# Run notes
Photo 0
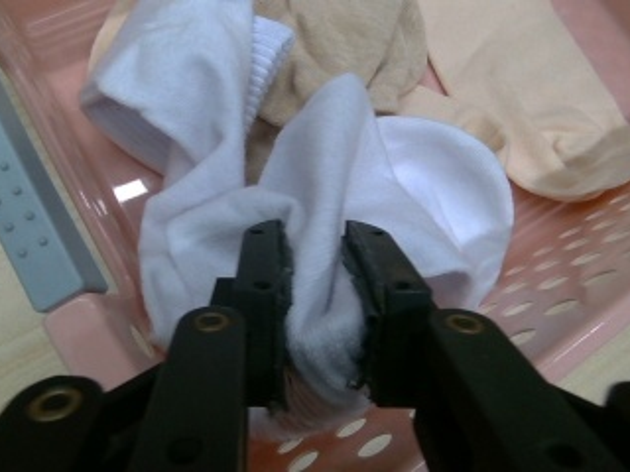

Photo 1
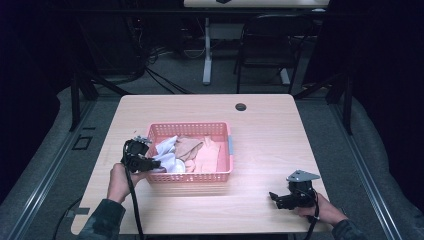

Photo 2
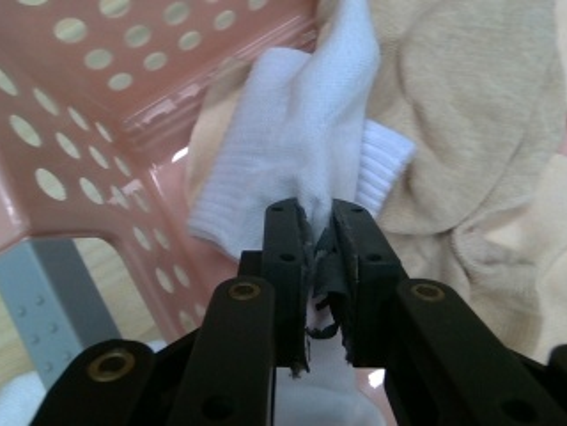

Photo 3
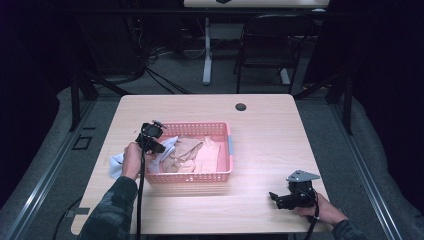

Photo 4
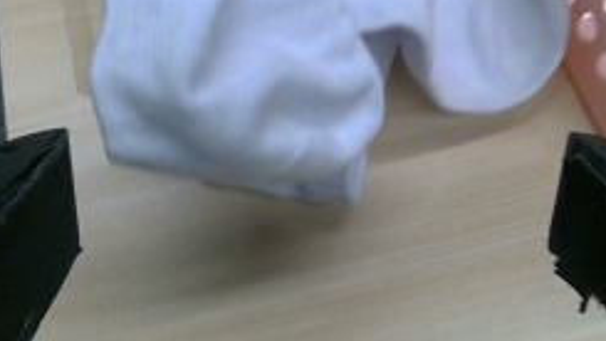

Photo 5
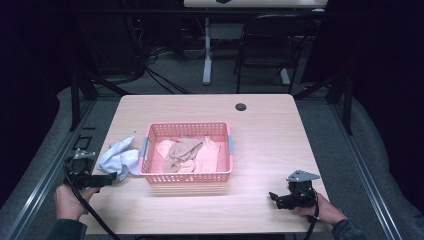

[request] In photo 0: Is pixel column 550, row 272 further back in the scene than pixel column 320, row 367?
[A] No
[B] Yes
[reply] B
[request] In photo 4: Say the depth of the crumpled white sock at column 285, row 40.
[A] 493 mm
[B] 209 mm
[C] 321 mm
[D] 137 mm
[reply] D
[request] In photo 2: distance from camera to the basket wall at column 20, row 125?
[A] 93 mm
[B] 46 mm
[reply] A
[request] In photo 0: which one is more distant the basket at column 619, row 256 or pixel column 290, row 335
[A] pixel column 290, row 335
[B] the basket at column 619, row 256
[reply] B
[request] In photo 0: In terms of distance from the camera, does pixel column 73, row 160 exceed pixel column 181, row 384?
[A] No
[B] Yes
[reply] B
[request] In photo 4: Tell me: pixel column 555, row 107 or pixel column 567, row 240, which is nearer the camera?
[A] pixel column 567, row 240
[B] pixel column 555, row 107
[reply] A
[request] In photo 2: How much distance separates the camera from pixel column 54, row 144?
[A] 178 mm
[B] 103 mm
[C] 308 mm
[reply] B
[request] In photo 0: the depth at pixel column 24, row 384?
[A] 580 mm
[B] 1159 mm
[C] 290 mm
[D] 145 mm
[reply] D
